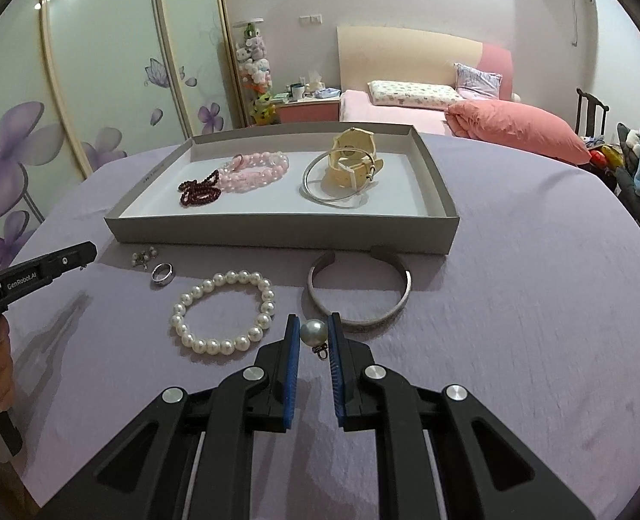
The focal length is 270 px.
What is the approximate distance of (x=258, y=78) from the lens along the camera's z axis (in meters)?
1.647

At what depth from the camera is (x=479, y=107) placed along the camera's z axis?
88.0 cm

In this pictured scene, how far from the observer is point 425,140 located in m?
0.346

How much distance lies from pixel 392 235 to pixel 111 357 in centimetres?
22.4

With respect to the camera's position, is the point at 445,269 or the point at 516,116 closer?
the point at 445,269

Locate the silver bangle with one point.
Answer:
(360, 293)

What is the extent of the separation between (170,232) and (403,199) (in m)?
0.214

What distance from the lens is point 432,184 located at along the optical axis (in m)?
0.223

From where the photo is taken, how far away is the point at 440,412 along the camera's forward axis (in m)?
0.059

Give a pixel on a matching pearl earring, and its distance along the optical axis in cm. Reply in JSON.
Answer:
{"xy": [313, 333], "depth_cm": 11.5}

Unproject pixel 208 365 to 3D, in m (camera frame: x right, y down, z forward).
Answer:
(-0.067, 0.064, 0.141)

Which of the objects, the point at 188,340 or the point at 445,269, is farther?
the point at 445,269

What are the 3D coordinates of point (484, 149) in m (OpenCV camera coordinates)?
(0.257, -0.171, 0.329)

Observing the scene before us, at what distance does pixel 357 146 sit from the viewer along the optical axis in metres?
0.277

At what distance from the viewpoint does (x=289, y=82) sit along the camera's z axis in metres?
1.825

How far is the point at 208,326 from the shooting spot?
15.9cm

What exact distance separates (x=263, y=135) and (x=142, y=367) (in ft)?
1.046

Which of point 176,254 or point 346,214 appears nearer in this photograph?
point 346,214

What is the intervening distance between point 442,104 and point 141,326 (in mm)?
1880
